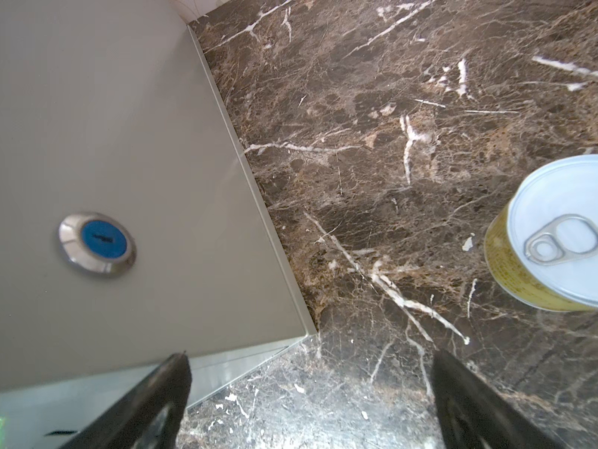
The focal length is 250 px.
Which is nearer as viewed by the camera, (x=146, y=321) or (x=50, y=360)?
(x=50, y=360)

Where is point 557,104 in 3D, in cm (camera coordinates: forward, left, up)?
(19.2, -20.9, 9.1)

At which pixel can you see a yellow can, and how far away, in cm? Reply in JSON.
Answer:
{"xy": [591, 233], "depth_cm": 12.1}

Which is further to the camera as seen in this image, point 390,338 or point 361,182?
point 361,182

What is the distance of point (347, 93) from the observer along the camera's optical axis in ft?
0.939

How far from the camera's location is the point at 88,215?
0.099m

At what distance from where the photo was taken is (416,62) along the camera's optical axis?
0.846ft

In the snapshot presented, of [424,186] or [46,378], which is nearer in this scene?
[46,378]

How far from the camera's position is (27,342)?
0.069 meters

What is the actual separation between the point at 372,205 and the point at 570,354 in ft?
0.535

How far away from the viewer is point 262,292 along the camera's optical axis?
0.613 ft

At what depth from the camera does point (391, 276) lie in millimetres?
212

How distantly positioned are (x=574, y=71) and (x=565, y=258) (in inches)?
6.89

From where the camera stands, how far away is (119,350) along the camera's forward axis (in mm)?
87

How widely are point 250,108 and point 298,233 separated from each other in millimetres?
194

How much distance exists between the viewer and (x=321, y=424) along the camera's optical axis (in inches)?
8.07

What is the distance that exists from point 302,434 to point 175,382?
0.171m

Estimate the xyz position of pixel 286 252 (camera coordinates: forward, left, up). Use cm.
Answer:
(26.4, 1.2, -2.8)
